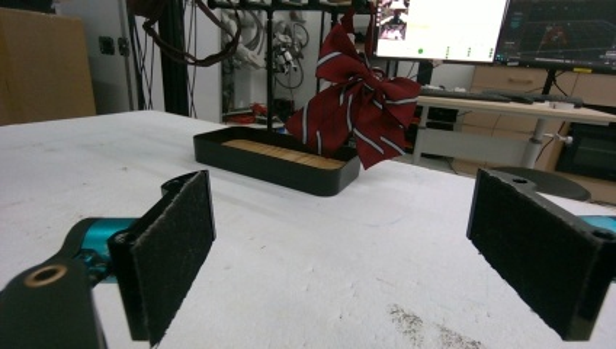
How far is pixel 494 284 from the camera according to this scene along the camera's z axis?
211 millimetres

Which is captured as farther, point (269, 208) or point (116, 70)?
point (116, 70)

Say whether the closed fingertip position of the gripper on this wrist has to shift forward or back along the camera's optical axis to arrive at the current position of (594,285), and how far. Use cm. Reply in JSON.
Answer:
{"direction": "back", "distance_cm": 5.1}

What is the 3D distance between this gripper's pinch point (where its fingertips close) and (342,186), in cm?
22.6

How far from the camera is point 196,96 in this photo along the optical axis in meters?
2.385

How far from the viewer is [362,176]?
15.31 inches

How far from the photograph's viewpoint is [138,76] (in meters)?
1.256

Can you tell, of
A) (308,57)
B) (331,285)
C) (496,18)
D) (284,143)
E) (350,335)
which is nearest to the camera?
(350,335)

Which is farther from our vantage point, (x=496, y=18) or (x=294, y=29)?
(x=294, y=29)

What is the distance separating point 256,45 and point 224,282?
2873 millimetres

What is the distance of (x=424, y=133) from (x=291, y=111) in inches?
71.49

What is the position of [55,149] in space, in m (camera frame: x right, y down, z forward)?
(-0.327, -0.032, 0.407)

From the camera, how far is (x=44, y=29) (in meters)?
1.598

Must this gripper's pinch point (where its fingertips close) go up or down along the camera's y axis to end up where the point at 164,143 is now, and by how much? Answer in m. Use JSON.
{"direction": "up", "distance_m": 0.052}

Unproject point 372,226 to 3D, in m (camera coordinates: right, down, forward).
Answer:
(0.056, 0.045, 0.275)

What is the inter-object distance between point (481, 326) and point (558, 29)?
181.0 cm

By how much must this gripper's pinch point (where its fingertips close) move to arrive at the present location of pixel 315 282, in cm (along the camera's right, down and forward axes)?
(-0.4, 6.3, 8.9)

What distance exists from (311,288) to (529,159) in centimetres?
189.3

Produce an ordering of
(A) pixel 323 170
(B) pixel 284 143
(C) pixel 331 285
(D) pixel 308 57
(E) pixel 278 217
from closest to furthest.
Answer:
(C) pixel 331 285 < (E) pixel 278 217 < (A) pixel 323 170 < (B) pixel 284 143 < (D) pixel 308 57

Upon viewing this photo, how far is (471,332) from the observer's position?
6.76 inches

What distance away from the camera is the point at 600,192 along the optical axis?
209.2 cm

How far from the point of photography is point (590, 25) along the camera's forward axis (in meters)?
1.383

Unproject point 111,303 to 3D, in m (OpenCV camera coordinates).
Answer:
(-0.109, 0.072, 0.174)

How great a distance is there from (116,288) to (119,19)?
2.224 m

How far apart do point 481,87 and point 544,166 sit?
0.687 meters

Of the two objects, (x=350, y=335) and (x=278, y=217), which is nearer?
(x=350, y=335)

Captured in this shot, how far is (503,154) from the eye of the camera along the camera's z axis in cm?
175.1
